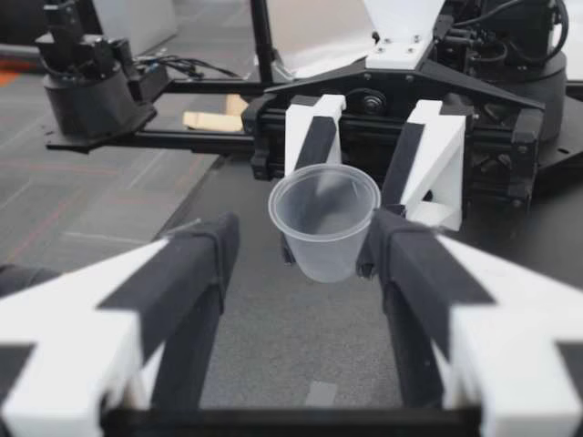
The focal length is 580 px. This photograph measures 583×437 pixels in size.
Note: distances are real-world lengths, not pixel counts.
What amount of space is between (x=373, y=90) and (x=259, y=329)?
9.12 inches

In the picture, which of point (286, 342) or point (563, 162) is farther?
point (563, 162)

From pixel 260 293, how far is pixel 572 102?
430 mm

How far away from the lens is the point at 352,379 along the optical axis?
16.54 inches

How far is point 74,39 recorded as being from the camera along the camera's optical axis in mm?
749

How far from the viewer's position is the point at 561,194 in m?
0.587

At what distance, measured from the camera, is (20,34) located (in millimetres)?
3249

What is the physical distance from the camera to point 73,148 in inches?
30.34

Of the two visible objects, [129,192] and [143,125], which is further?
[129,192]

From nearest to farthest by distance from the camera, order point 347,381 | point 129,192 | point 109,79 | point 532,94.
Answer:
point 347,381, point 532,94, point 109,79, point 129,192

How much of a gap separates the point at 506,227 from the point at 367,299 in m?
0.166

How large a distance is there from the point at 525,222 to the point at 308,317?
23.8 cm

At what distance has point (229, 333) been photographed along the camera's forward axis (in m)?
0.470

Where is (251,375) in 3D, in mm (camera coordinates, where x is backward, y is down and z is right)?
(-430, 110, -27)

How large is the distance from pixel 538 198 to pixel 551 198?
12 mm

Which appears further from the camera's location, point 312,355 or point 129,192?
point 129,192

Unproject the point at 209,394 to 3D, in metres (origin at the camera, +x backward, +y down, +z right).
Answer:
(-0.421, 0.122, -0.057)

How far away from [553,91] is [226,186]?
1.175ft

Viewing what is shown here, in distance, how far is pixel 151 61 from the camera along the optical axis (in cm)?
91.4

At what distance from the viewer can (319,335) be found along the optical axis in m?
0.460

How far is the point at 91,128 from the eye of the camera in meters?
0.776

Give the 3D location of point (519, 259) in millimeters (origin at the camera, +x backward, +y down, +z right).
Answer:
(-513, 29, 204)

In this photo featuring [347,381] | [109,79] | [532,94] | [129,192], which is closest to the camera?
[347,381]
